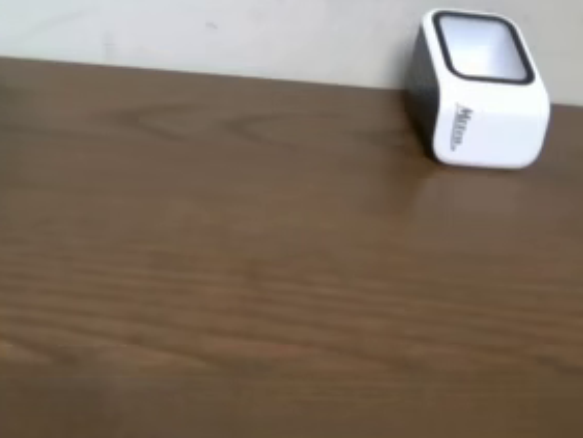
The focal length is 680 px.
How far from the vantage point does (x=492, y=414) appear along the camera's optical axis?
31.6 cm

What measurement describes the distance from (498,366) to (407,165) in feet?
0.636

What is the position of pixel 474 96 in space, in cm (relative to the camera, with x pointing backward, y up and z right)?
(-47.9, 8.8, 12.9)

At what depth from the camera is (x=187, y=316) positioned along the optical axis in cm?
33.9

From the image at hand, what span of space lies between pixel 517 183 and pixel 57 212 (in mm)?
321

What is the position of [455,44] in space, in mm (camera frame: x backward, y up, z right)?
(-512, 133, 125)

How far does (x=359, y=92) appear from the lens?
59.4 cm

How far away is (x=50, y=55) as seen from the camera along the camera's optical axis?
22.05 inches

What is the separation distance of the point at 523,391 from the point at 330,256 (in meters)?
0.126

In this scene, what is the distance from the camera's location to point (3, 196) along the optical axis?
15.62 inches

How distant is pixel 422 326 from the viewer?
0.356 m

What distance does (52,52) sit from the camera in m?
0.559

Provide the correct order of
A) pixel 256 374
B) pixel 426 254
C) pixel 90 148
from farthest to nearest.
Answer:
pixel 90 148 > pixel 426 254 > pixel 256 374

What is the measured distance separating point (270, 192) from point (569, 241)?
0.197 m

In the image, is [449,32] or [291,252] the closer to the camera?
[291,252]

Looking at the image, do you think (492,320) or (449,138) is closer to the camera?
(492,320)

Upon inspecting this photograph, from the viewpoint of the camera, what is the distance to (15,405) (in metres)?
0.281

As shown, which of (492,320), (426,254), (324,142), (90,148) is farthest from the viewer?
(324,142)

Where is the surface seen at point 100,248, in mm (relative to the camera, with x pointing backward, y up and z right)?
(-371, -16, -106)

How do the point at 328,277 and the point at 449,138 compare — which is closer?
the point at 328,277

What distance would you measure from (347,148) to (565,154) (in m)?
0.186

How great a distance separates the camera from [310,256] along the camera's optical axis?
392 millimetres

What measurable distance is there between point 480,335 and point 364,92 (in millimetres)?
296
